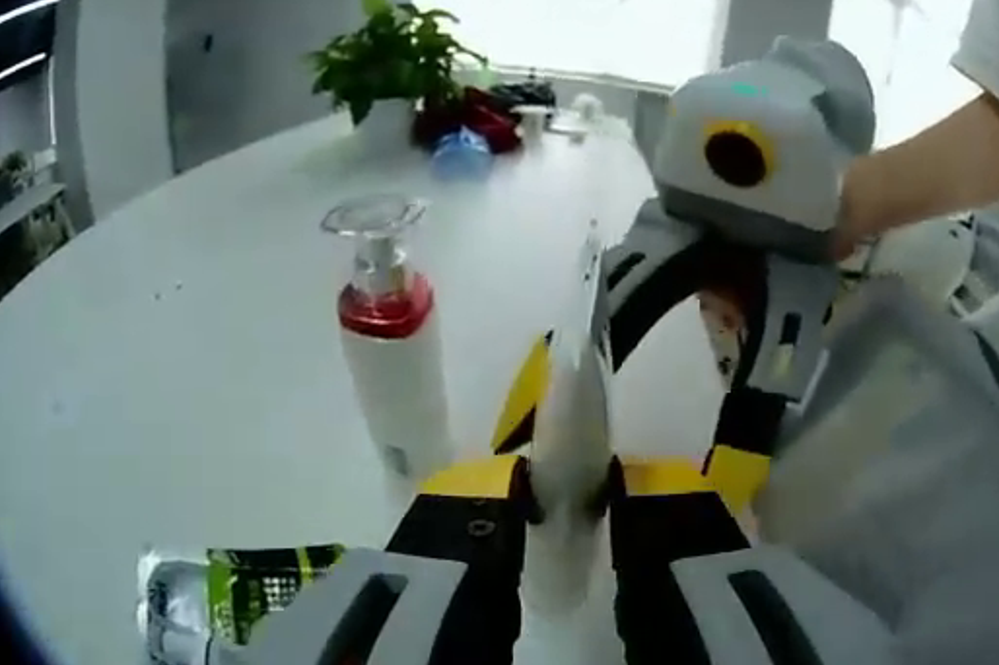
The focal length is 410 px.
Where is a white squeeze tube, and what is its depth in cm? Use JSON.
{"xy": [572, 448], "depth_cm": 9.2}
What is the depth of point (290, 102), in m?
2.017
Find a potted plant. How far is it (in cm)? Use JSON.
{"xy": [399, 59], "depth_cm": 70.7}
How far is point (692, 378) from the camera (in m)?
0.325
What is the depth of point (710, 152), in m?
0.131
